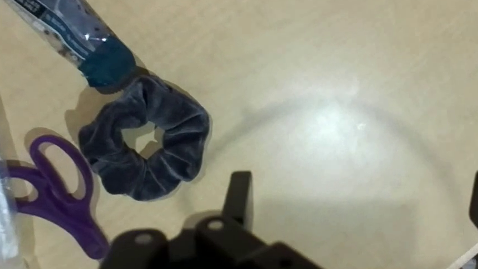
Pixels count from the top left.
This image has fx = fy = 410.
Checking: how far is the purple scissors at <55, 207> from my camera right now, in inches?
around 13.3 in
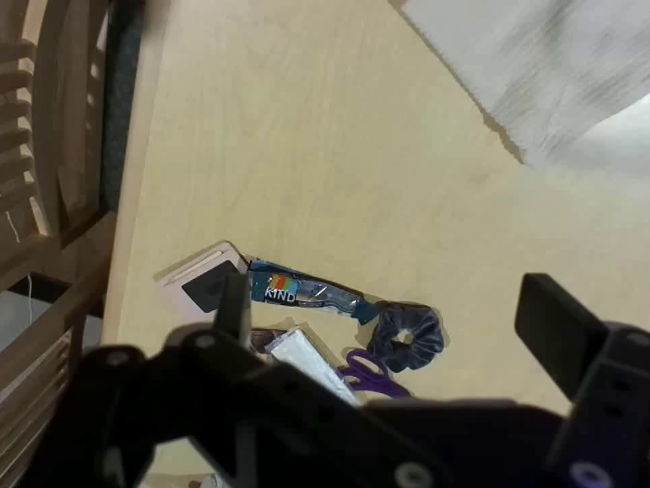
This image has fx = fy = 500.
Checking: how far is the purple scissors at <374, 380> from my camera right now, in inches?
around 26.5 in
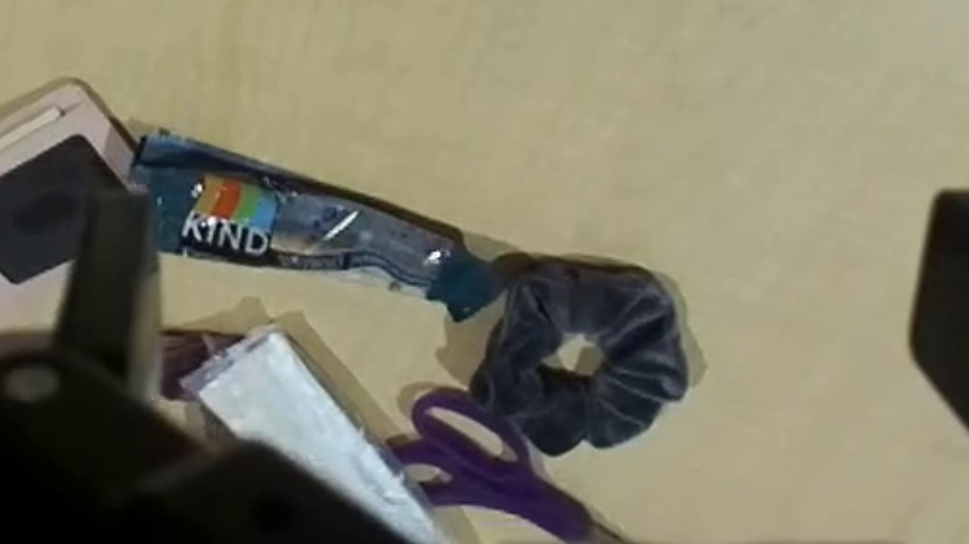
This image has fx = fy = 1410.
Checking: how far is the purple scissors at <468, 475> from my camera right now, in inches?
around 26.5 in
